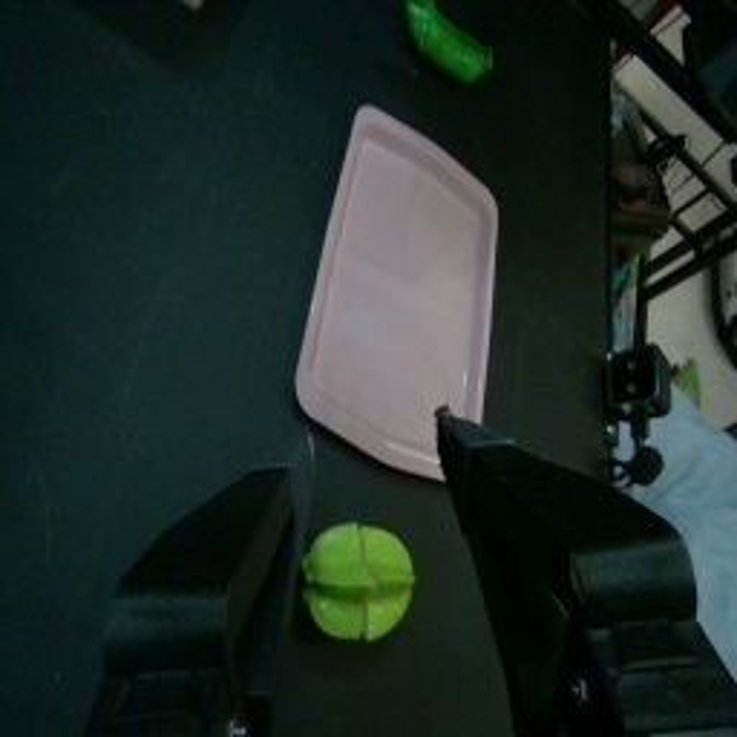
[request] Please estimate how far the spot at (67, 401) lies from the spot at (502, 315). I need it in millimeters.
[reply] 320 millimeters
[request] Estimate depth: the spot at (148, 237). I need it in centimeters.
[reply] 28.6 centimeters
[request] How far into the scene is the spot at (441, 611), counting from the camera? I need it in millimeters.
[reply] 305 millimeters
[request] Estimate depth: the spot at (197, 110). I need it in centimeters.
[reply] 31.9 centimeters
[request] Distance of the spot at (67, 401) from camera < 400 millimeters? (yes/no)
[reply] yes
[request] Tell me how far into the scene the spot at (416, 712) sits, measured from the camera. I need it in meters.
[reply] 0.283 meters
